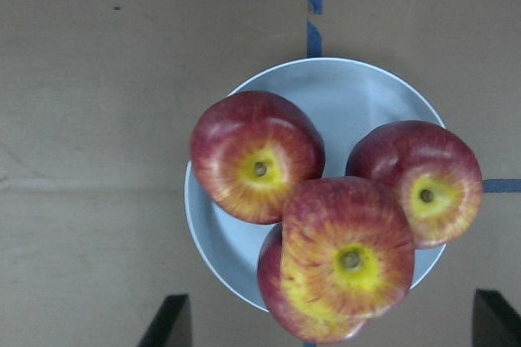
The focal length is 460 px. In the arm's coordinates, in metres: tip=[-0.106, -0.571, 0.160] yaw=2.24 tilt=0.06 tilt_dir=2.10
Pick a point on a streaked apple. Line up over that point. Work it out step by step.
Streaked apple: pixel (256, 144)
Spot straight below the gripper: (318, 264)
Gap right in the image ~ -0.026 m
Gap up in the image ~ 0.045 m
Image right, in the arm's axes = (cos(yaw), sin(yaw)) = (cos(2.24), sin(2.24)) = (-0.620, 0.784)
Image up, in the arm's axes = (-sin(yaw), cos(yaw)) = (-0.784, -0.620)
Move = gap right * image right + gap up * image up = -0.026 * (-0.620, 0.784) + 0.045 * (-0.784, -0.620) = (-0.019, -0.048) m
Target = tip + move = (-0.106, -0.571) + (-0.019, -0.048) = (-0.125, -0.619) m
Length of the move = sqrt((-0.019)**2 + (-0.048)**2) = 0.052 m
Lined up to begin with (within 0.02 m)? 0.052 >= 0.02, so no
